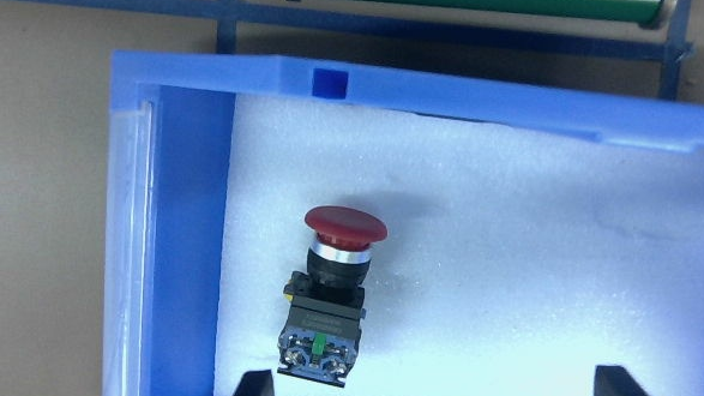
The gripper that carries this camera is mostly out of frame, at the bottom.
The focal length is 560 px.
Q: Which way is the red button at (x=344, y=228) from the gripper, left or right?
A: left
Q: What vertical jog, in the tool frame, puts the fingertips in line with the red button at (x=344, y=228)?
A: 29 mm up
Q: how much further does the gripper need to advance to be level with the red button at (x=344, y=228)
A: approx. 90 mm
